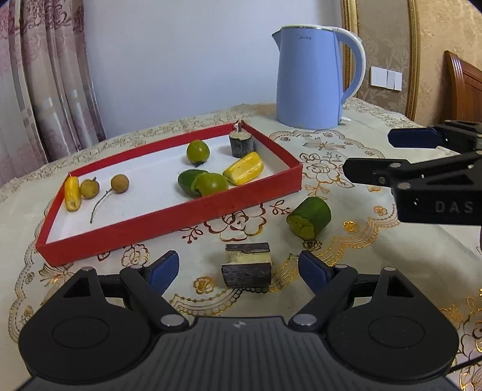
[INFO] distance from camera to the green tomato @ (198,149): 319 millimeters
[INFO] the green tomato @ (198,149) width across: 35 millimeters
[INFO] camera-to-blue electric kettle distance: 413 millimeters
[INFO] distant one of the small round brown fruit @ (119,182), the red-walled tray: The small round brown fruit
